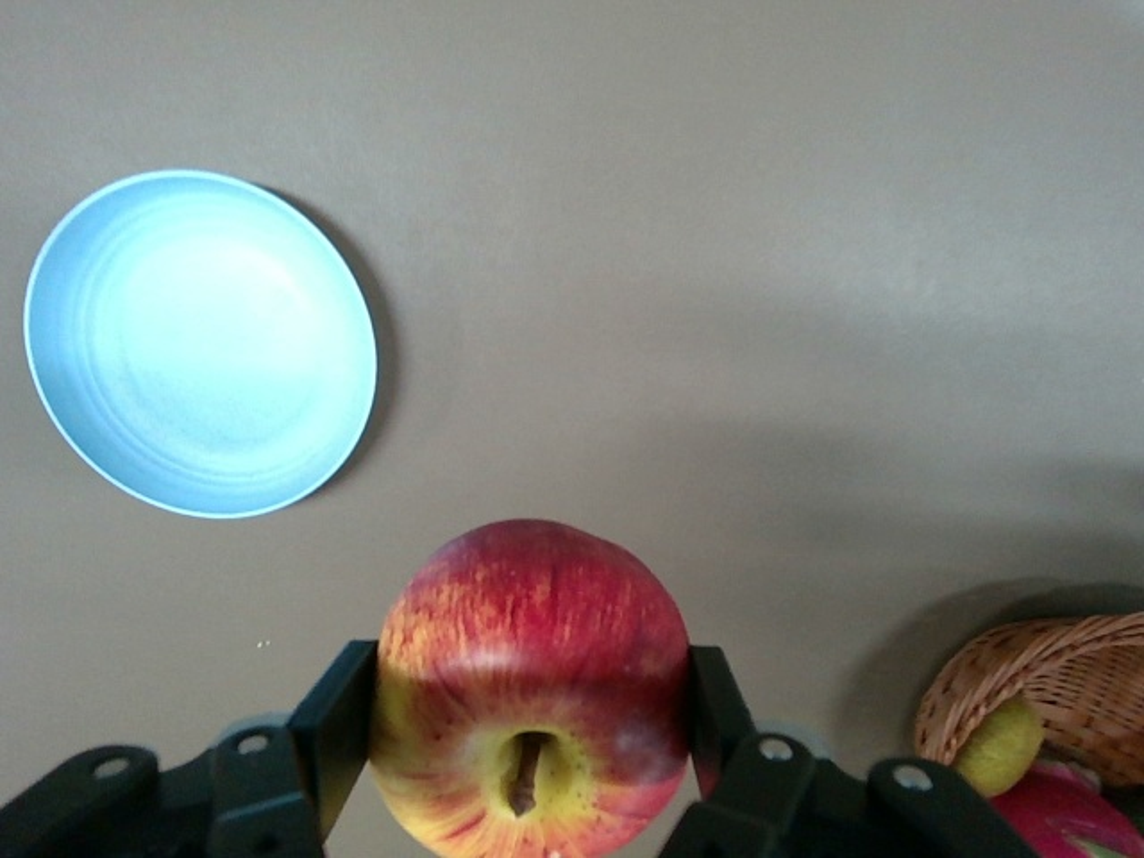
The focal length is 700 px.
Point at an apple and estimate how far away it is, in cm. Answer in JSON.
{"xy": [529, 728], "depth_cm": 12.9}
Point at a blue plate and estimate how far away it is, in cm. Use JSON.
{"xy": [201, 344], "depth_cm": 41.1}
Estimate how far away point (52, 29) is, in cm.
37.4
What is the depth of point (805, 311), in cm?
41.9
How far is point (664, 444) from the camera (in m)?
0.438
